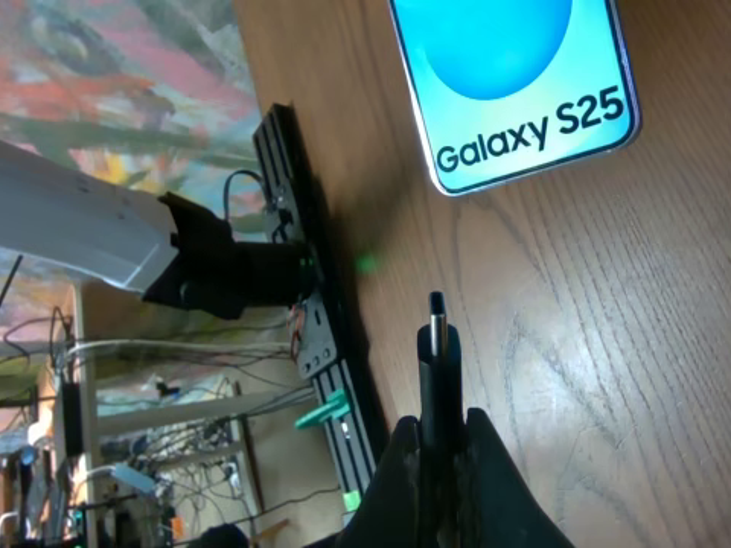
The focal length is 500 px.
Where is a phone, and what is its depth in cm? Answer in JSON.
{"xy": [521, 86], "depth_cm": 15.0}
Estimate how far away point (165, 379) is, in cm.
242.6
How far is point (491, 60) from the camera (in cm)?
15.4
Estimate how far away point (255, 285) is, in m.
0.436
